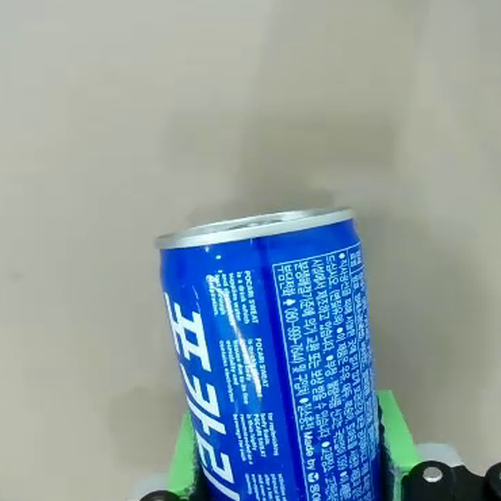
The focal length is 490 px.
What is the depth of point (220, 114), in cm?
16.5
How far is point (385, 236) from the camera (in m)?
0.171
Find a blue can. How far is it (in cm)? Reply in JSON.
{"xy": [266, 291], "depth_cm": 9.7}
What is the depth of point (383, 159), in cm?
16.6
